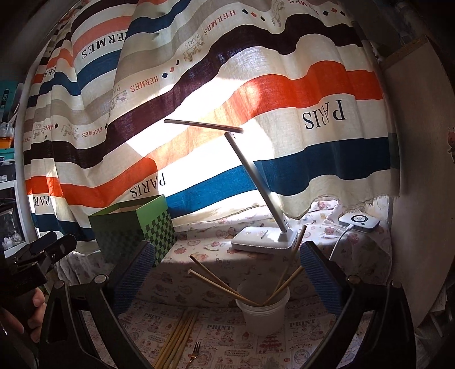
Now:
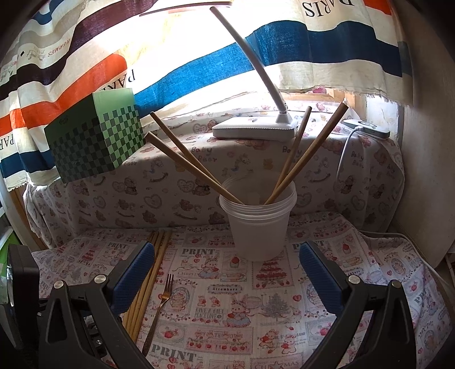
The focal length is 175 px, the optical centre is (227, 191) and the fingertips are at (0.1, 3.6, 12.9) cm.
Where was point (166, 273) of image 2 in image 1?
[194, 341]
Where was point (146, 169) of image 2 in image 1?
[181, 268]
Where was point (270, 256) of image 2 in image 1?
[271, 332]
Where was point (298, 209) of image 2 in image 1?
[297, 296]
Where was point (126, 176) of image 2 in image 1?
[163, 271]
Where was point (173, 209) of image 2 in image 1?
[200, 295]
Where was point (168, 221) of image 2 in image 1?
[196, 303]
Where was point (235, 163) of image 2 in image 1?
[248, 269]
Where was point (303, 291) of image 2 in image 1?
[291, 355]
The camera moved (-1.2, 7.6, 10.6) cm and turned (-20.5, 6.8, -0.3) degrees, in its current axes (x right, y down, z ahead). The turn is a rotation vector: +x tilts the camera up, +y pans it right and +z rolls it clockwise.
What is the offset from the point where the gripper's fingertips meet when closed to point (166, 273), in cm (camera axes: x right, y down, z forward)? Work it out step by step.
Same point in image 1: (194, 341)
Lens distortion: too large to triangulate
Depth: about 23.1 cm
Right of the camera: about -9.2 cm
Down from the camera: about 12.4 cm
From the fingertips = (right, down, depth) - fingertips = (-9.2, 12.4, 23.1) - (0.1, 3.6, 12.9) = (-9.3, 8.8, 10.2) cm
Between the fingers? no
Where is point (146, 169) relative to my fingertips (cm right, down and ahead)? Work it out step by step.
Same point in image 1: (181, 268)
Lens distortion: too large to triangulate
Depth: about 26.2 cm
Right of the camera: about -13.1 cm
Down from the camera: about -3.7 cm
From the fingertips = (right, down, depth) - fingertips = (-13.1, -3.7, 26.2) - (0.1, 3.6, 12.9) = (-13.2, -7.3, 13.3) cm
Between the fingers? no
